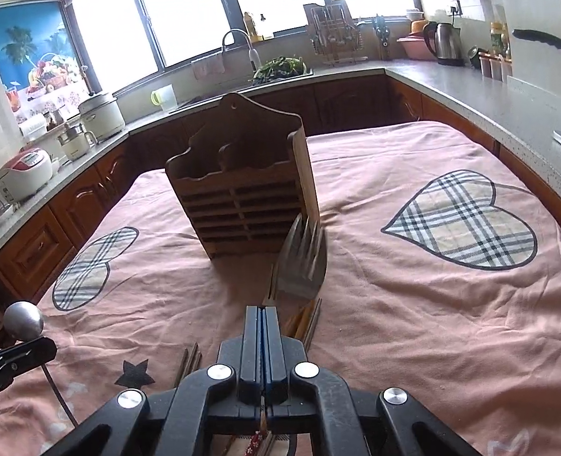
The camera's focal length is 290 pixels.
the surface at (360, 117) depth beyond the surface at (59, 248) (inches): 13.9
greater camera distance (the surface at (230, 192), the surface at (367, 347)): surface at (230, 192)
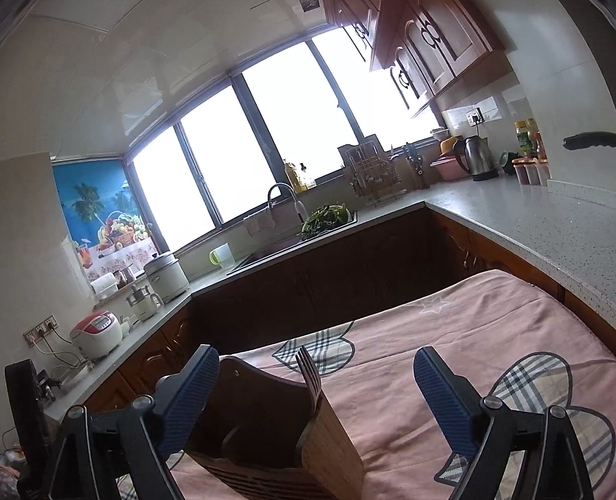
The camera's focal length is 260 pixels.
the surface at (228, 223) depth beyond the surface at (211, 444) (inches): 75.6
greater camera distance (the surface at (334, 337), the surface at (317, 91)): surface at (317, 91)
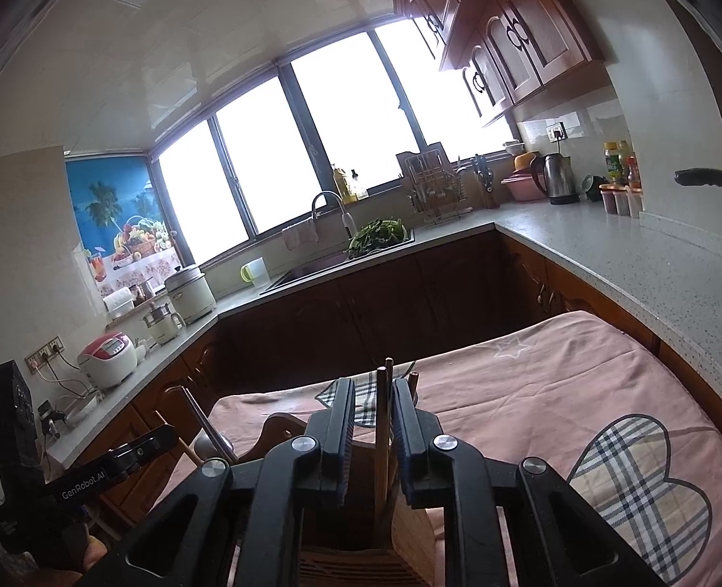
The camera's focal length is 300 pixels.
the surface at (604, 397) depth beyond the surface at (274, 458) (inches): 7.1
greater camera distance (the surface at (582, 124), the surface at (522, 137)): surface at (522, 137)
